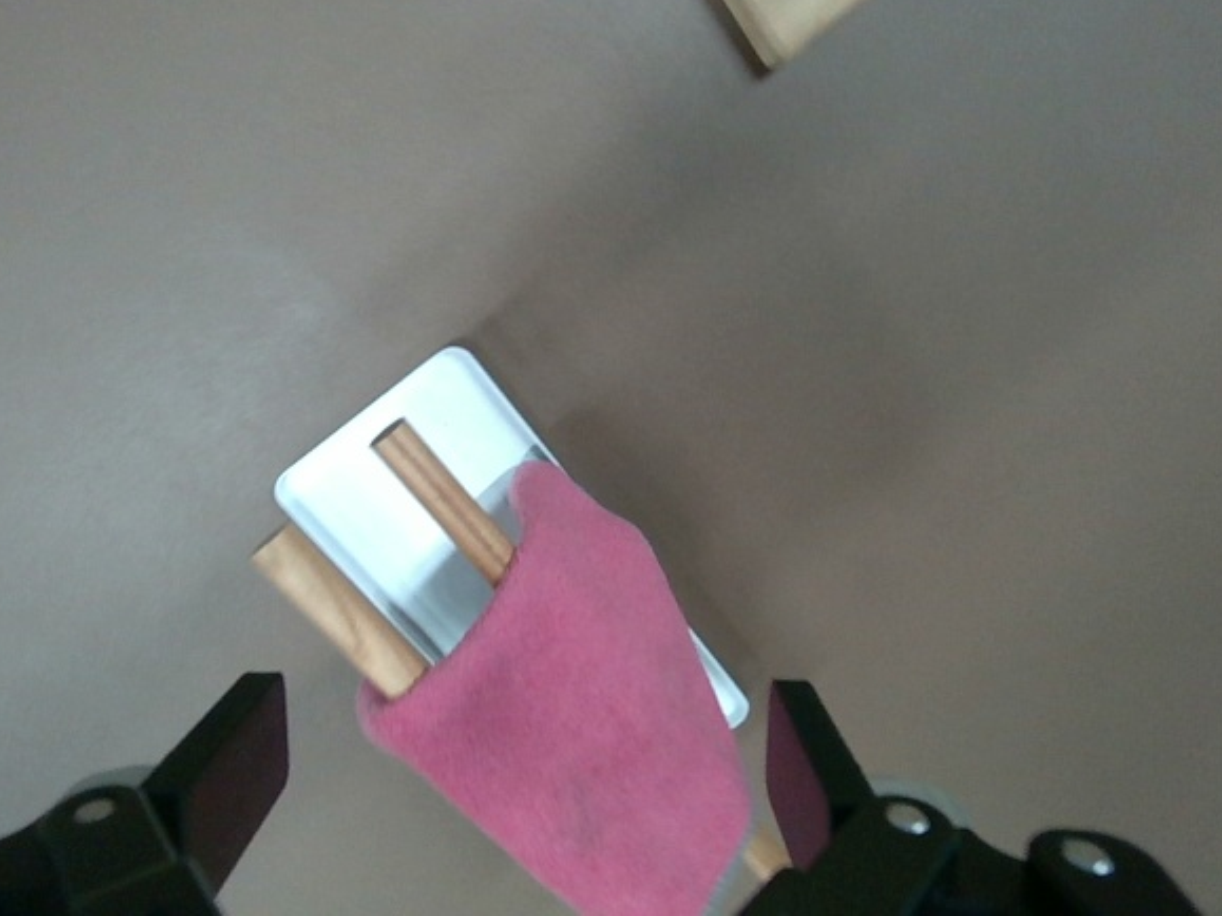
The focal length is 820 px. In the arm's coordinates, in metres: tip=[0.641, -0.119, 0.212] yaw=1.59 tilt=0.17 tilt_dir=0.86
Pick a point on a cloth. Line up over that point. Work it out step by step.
Cloth: at (570, 731)
Going straight down, the gripper lands at: (505, 534)
Error right in the picture: about 0.019 m
Error up in the picture: about -0.063 m
Picture right, in the arm's axes = (cos(yaw), sin(yaw)) = (cos(1.59), sin(1.59)) = (-0.019, 1.000)
Picture up, in the arm's axes = (-sin(yaw), cos(yaw)) = (-1.000, -0.019)
Move = error right * picture right + error up * picture up = 0.019 * (-0.019, 1.000) + (-0.063) * (-1.000, -0.019) = (0.063, 0.020) m
New position = tip + move = (0.641, -0.119) + (0.063, 0.020) = (0.704, -0.099) m
Distance to move = sqrt(0.063^2 + 0.020^2) = 0.066 m
Lined up already (within 0.02 m)? 0.066 >= 0.02, so no
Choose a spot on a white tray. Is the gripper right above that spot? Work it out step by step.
White tray: at (336, 492)
Going straight down, the gripper lands at: (505, 534)
Error right in the picture: about -0.070 m
Error up in the picture: about -0.008 m, ignoring height (the point only appears above the landing spot because of the viewpoint)
Picture right, in the arm's axes = (cos(yaw), sin(yaw)) = (cos(1.59), sin(1.59)) = (-0.019, 1.000)
Picture up, in the arm's axes = (-sin(yaw), cos(yaw)) = (-1.000, -0.019)
Move = error right * picture right + error up * picture up = -0.070 * (-0.019, 1.000) + (-0.008) * (-1.000, -0.019) = (0.009, -0.070) m
New position = tip + move = (0.641, -0.119) + (0.009, -0.070) = (0.650, -0.189) m
Distance to move = sqrt(0.009^2 + (-0.070)^2) = 0.071 m
Lined up (within 0.02 m)? 0.071 >= 0.02, so no
